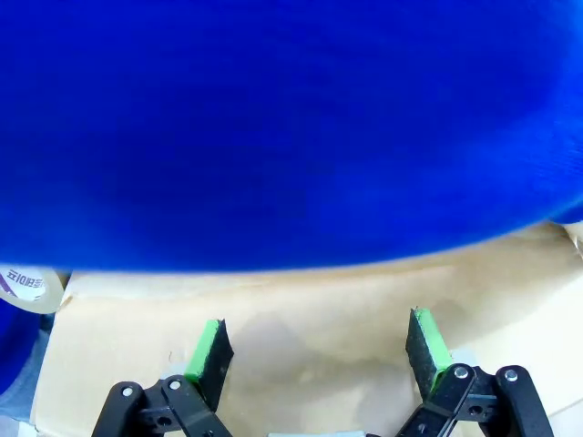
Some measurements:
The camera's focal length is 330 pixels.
1. Estimate depth: the spot at pixel (416, 291). In millimetres, please. Answer in JSON.
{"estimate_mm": 271}
2. Of the spot at pixel (246, 421) and the spot at pixel (225, 310), which lies nearer to the camera? Answer in JSON.
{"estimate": "spot at pixel (246, 421)"}
3. Can you tell how far the spot at pixel (443, 299) is from the camera? In millimetres, please. Answer in JSON.
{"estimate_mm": 262}
4. please estimate depth for the spot at pixel (226, 412)
In millimetres, please. Answer in JSON.
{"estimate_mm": 221}
